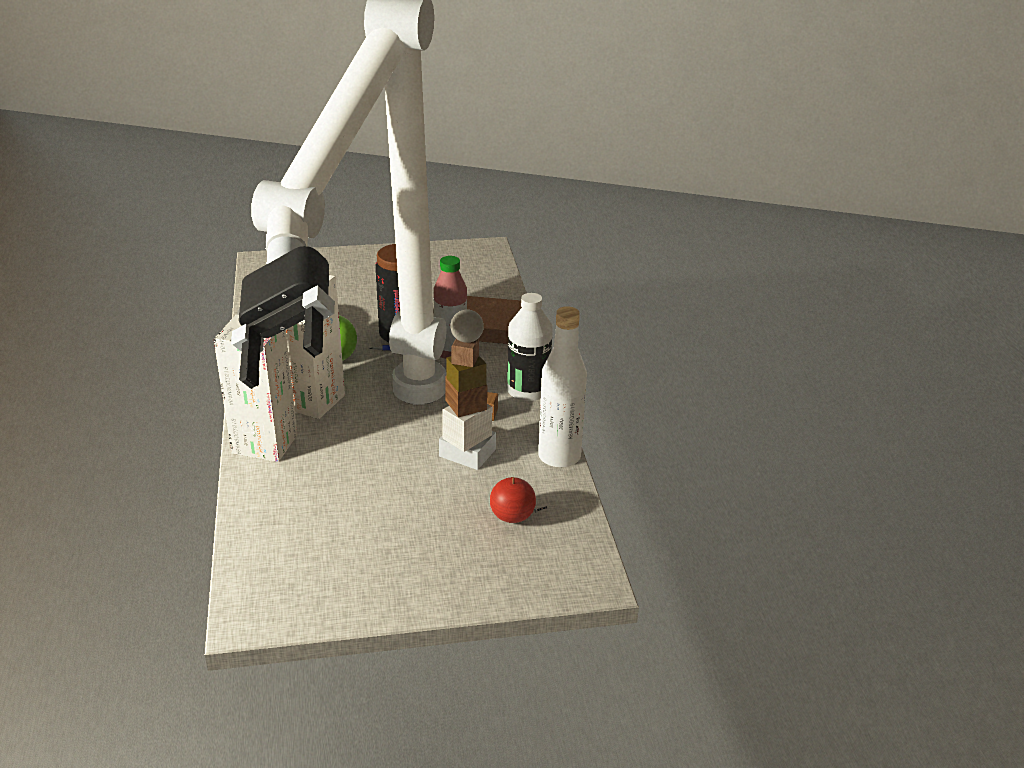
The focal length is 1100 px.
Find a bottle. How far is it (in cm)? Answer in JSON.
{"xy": [563, 395], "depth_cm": 144.5}
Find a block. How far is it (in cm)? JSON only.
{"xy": [466, 428], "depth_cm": 146.7}
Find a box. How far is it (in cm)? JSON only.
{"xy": [261, 406], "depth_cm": 146.0}
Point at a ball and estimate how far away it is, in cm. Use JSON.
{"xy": [467, 326], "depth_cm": 139.5}
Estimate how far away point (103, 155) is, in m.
4.01
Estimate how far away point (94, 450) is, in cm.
258.6
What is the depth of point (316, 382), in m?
1.56
